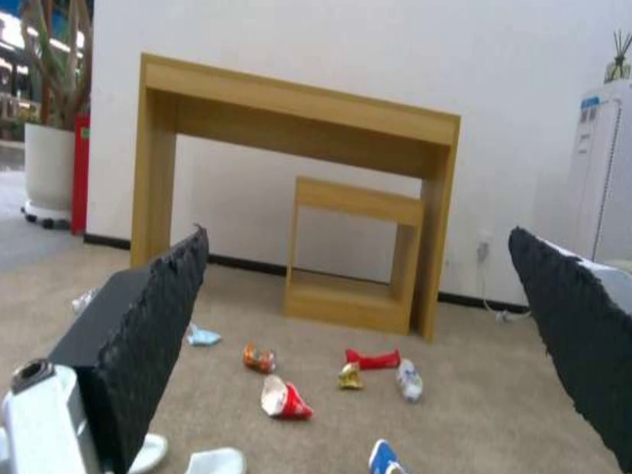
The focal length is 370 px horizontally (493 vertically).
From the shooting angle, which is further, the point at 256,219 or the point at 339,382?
the point at 256,219

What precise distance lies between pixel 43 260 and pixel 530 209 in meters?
2.644

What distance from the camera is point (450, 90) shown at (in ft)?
6.947

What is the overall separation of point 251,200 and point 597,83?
6.930 ft

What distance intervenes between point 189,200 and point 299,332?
103.6 cm

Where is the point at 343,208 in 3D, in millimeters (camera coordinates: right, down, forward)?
(119, -91, 1594)

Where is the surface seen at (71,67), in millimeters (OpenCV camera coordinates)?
(-1540, -802, 2396)

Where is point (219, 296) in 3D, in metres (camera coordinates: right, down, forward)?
(-0.443, 0.210, 1.731)

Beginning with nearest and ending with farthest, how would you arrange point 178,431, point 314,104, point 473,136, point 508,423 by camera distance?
point 178,431 → point 508,423 → point 314,104 → point 473,136

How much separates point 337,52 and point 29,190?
6.443ft

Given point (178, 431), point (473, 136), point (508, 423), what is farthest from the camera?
point (473, 136)

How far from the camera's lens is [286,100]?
5.025 ft

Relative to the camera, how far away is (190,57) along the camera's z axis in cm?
208.8

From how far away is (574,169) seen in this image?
5.940 feet

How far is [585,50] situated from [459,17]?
78.1 cm

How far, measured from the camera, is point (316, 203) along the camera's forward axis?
5.217ft

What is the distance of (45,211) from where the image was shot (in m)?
2.303

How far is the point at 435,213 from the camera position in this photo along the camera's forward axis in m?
1.617

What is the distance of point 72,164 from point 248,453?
2.104 m

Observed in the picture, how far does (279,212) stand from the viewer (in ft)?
7.165

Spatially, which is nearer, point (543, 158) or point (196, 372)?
point (196, 372)

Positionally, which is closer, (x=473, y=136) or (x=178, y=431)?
(x=178, y=431)

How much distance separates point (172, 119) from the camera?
1812 mm
